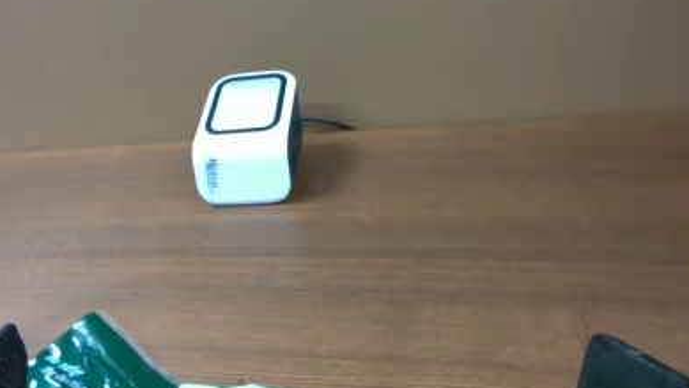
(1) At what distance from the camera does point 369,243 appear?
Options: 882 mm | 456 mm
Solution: 456 mm
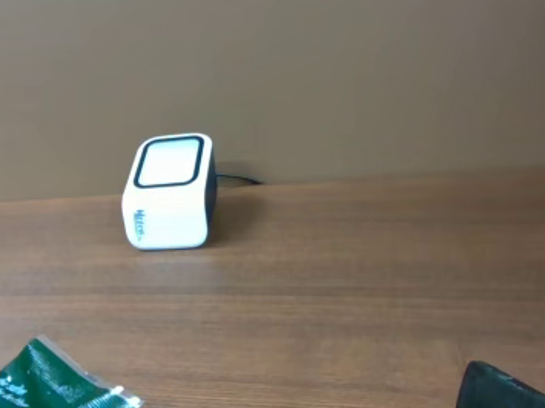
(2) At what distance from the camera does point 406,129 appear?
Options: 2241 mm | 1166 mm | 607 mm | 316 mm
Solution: 607 mm
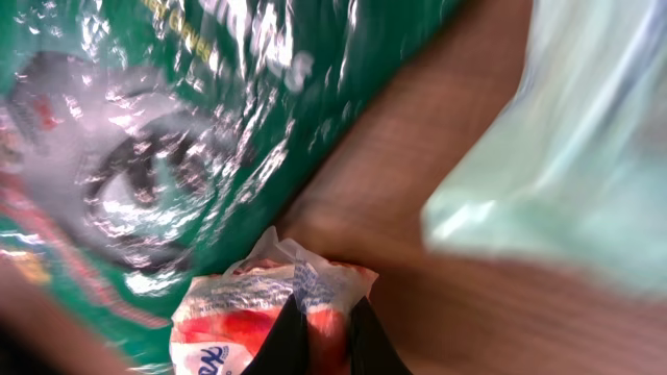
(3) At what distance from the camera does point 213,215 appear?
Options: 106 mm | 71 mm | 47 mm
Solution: 106 mm
